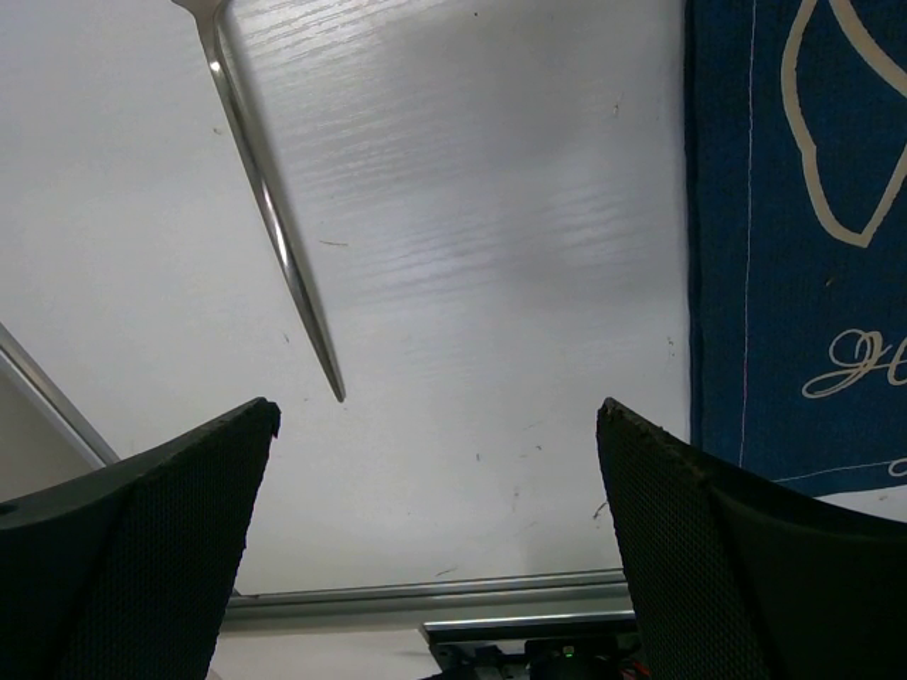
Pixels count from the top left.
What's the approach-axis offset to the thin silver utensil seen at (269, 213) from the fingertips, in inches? 3.7 in
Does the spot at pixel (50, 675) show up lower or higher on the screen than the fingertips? lower
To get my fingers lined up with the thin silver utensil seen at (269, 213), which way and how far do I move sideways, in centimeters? 6.6 cm left
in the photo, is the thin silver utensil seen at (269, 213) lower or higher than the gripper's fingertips higher
